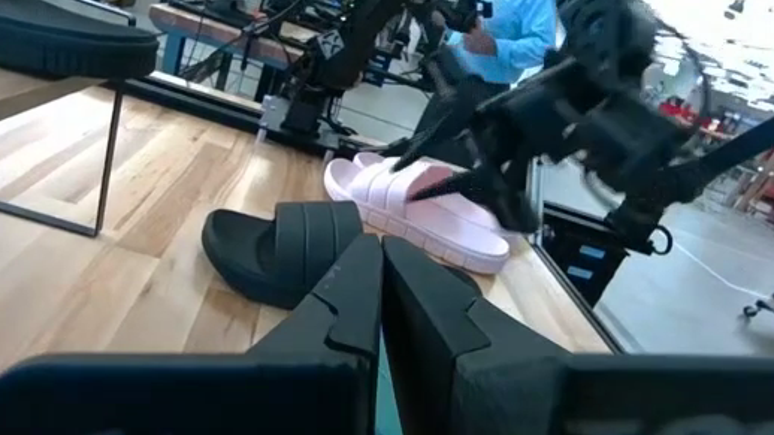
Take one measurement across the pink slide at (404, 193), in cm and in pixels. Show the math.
True size ≈ 25.6 cm
Opposite edges: (333, 160), (506, 242)
Apparent size = sqrt((506 - 333)^2 + (242 - 160)^2) = 191 px
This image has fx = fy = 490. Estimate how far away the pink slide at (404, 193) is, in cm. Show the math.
Distance = focal length * true size / apparent size = 490 * 25.6 / 191 = 65.7 cm
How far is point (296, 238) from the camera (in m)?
0.419
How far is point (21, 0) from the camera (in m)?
0.290
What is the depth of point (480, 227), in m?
0.649
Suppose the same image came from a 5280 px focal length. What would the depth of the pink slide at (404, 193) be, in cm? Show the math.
Distance = focal length * true size / apparent size = 5280 * 25.6 / 191 = 707.7 cm
